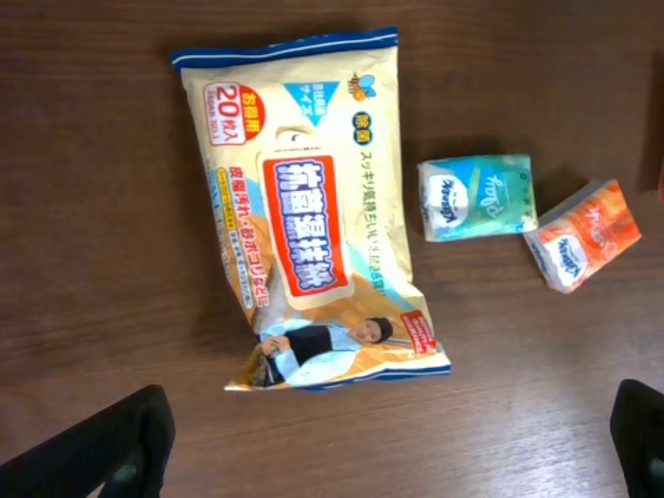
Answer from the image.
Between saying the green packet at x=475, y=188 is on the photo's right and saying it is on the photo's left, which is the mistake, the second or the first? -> The second
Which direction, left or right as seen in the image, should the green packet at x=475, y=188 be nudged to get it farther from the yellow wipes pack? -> Right
